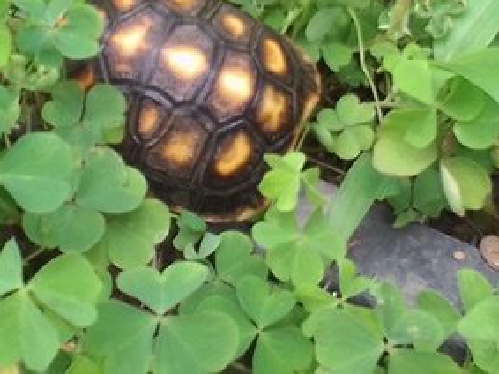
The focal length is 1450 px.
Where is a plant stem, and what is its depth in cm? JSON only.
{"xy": [365, 64], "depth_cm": 64.2}
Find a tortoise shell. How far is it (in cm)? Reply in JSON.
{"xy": [200, 94], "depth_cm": 62.4}
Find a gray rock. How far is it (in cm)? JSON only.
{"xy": [415, 254], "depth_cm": 60.8}
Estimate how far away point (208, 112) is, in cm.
62.4
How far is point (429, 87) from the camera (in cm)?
56.5
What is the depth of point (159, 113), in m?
0.620
